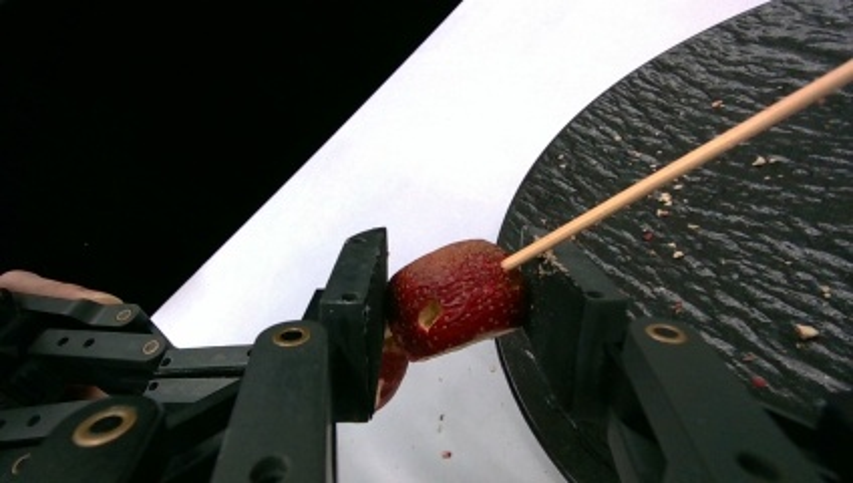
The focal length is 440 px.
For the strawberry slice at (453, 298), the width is 1.2 inches.
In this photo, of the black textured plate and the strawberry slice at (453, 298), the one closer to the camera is the strawberry slice.
